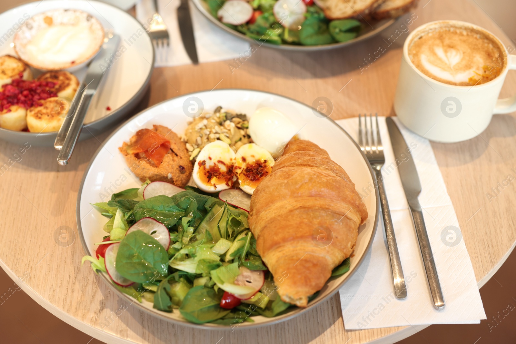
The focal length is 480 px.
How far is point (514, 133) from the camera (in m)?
0.494
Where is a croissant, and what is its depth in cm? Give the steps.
Pixel: (304, 220)
Edges: (296, 305), (312, 142)
Size in pixels = √((312 - 296)² + (305 - 142)²) = 164 px
Physical size ≈ 12.8 cm
Depth = focal length × physical size / size in pixels = 480 × 12.8 / 164 = 37.5 cm
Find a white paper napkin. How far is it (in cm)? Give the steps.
Pixel: (443, 244)
Edges: (396, 118), (414, 324)
Size in pixels = √((414 - 396)² + (324 - 118)²) = 207 px
Physical size ≈ 17.4 cm
Depth = focal length × physical size / size in pixels = 480 × 17.4 / 207 = 40.3 cm
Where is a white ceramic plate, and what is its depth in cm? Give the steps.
Pixel: (174, 118)
Edges: (83, 178), (370, 170)
Size in pixels = √((370 - 83)² + (178 - 170)²) = 287 px
Physical size ≈ 27.2 cm
Depth = focal length × physical size / size in pixels = 480 × 27.2 / 287 = 45.5 cm
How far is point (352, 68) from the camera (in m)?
0.565
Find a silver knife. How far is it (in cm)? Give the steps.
Pixel: (415, 208)
Edges: (391, 118), (441, 309)
Size in pixels = √((441 - 391)² + (309 - 118)²) = 197 px
Physical size ≈ 18.3 cm
Depth = focal length × physical size / size in pixels = 480 × 18.3 / 197 = 44.6 cm
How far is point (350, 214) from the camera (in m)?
0.383
